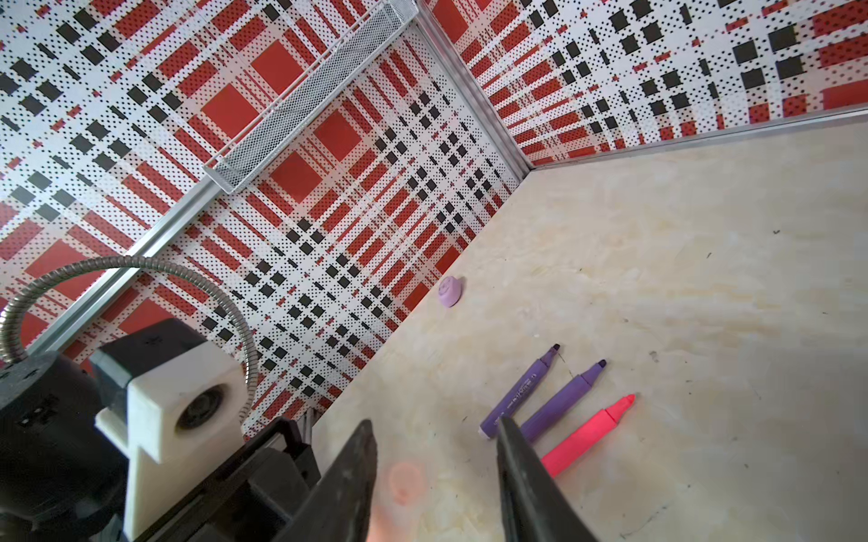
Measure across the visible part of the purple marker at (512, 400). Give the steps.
True span ≈ 12.2 cm
Endpoints: (483, 435), (559, 346)
Apparent span = √((559 - 483)² + (435 - 346)²) = 117 px
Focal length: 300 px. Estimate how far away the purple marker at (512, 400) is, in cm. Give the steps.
Depth = focal length · true span / apparent span = 300 · 12.2 / 117 = 31.3 cm
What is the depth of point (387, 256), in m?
0.691
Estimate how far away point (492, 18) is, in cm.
53.6
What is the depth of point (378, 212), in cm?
66.8
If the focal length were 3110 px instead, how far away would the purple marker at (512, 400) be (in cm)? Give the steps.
Depth = focal length · true span / apparent span = 3110 · 12.2 / 117 = 324.3 cm
